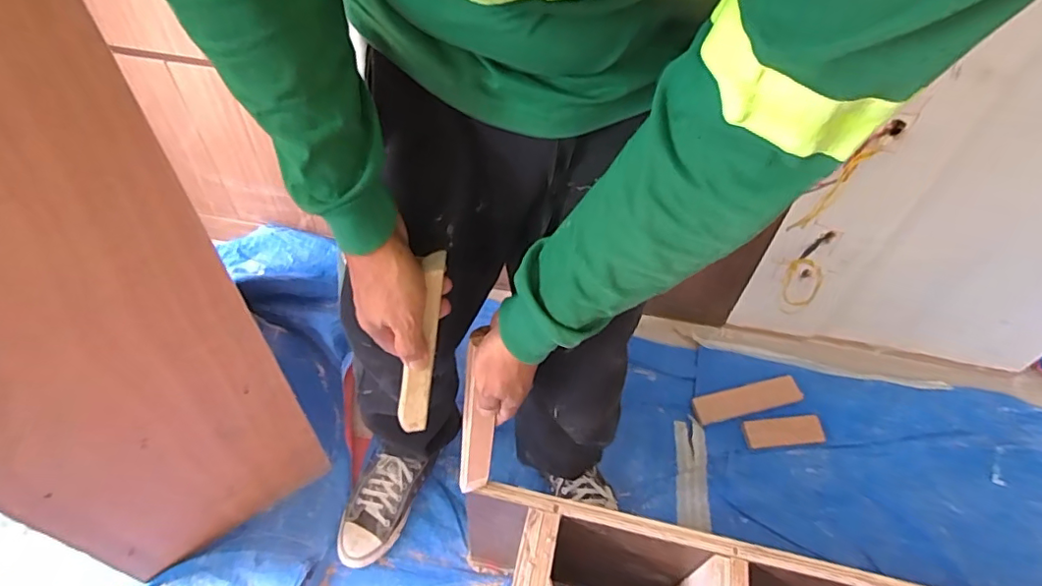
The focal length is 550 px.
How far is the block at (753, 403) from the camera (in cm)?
112.1
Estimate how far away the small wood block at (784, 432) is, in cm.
107.8
